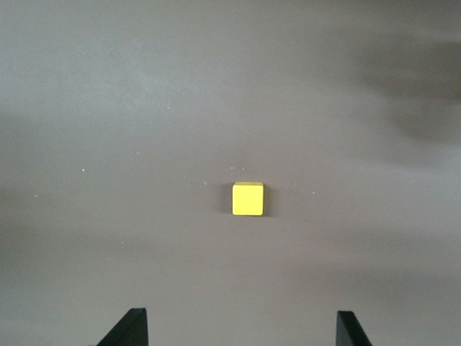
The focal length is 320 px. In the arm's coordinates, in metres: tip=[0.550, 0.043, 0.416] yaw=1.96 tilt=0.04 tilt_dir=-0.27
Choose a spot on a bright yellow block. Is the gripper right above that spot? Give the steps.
Bright yellow block: pixel (248, 193)
Where the gripper would land: (262, 205)
Offset right in the picture ≈ -0.022 m
Offset up in the picture ≈ 0.019 m
Picture right, in the arm's axes = (cos(yaw), sin(yaw)) = (cos(1.96), sin(1.96)) = (-0.379, 0.925)
Picture up, in the arm's axes = (-sin(yaw), cos(yaw)) = (-0.925, -0.379)
Move = offset right × picture right + offset up × picture up = -0.022 × (-0.379, 0.925) + 0.019 × (-0.925, -0.379) = (-0.009, -0.028) m
Goal = tip + move = (0.550, 0.043) + (-0.009, -0.028) = (0.541, 0.015) m
Length of the move = √((-0.009)² + (-0.028)²) = 0.029 m
Lined up (within 0.02 m)? 0.029 ≥ 0.02, so no
